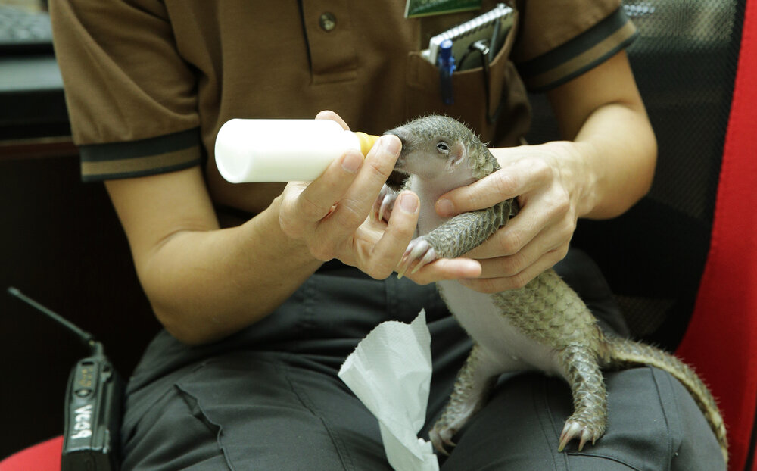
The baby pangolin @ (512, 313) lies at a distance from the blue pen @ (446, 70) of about 9.4 in.
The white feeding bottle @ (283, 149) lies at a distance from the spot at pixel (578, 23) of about 18.0 in.
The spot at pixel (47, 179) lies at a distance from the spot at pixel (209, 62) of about 15.9 in.
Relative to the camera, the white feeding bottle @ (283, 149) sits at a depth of 28.5 in.
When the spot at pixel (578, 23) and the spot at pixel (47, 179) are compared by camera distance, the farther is the spot at pixel (47, 179).
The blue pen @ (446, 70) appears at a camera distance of 39.3 in.
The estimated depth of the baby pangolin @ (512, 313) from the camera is 37.0 in.
